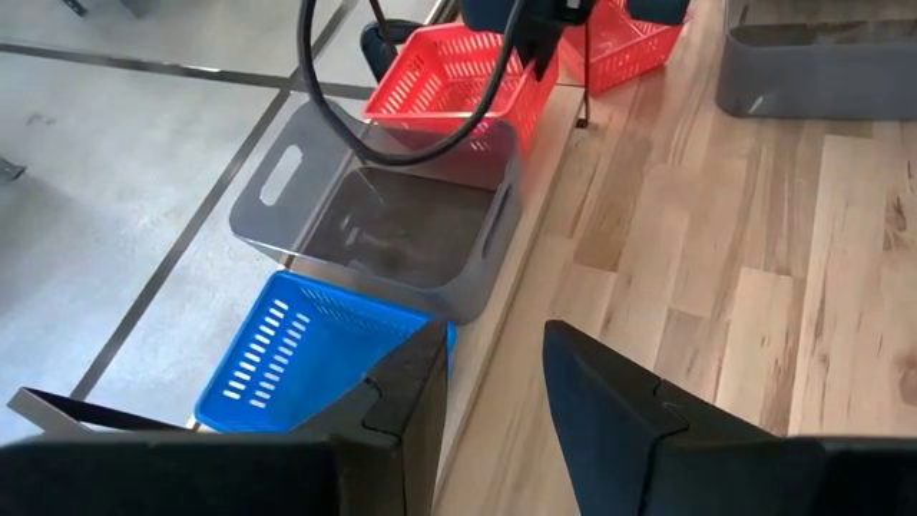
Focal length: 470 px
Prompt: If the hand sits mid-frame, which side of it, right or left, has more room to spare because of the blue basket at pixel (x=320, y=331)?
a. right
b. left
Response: a

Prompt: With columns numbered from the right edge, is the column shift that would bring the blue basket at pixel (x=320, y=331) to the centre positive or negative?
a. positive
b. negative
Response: b

